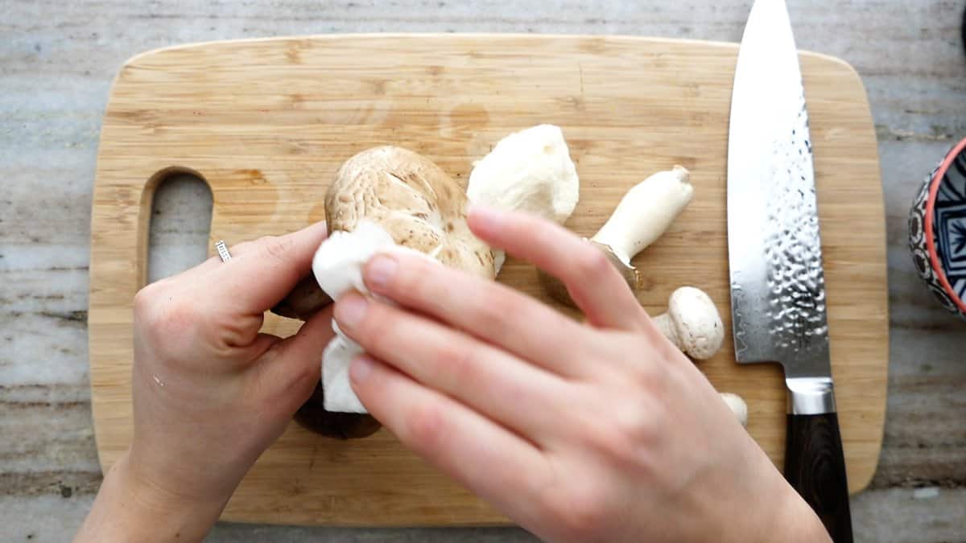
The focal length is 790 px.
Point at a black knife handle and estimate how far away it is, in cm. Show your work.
Location: (819, 470)
Opposite edges: (803, 414), (840, 542)
Apparent span = sqrt((840 - 803)^2 + (542 - 414)^2) = 133 px
Actual span ≈ 6.0 cm
Depth = focal length * actual span / apparent span = 790 * 6.0 / 133 = 35.6 cm
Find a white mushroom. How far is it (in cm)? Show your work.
Location: (634, 225)
Opposite edges: (557, 301), (689, 173)
Apparent span = sqrt((689 - 557)^2 + (301 - 173)^2) = 184 px
Actual span ≈ 8.4 cm
Depth = focal length * actual span / apparent span = 790 * 8.4 / 184 = 36.1 cm
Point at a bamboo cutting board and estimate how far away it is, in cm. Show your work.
Location: (455, 121)
Opposite edges: (96, 203), (878, 215)
Apparent span = sqrt((878 - 96)^2 + (215 - 203)^2) = 782 px
Actual span ≈ 37.7 cm
Depth = focal length * actual span / apparent span = 790 * 37.7 / 782 = 38.1 cm
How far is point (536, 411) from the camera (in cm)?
22.9
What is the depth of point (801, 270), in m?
0.373
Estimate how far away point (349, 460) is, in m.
0.376
